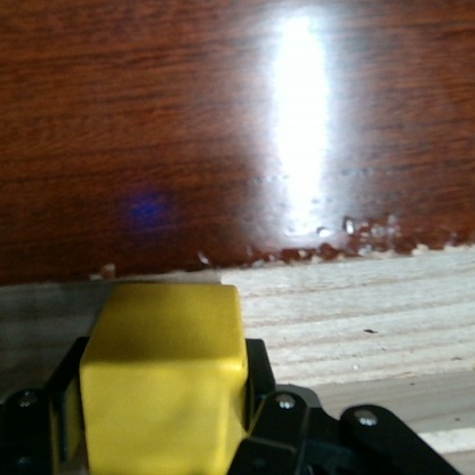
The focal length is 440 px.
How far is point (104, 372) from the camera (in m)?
0.125
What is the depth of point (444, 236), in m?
0.101
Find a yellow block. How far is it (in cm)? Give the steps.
Position in the image: (164, 361)
Opposite edges: (81, 379), (246, 379)
Apparent span = 246 - 81 = 165 px
Physical span ~ 4.7 cm
Depth = focal length * physical span / apparent span = 440 * 4.7 / 165 = 12.5 cm
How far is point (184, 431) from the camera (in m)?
0.130
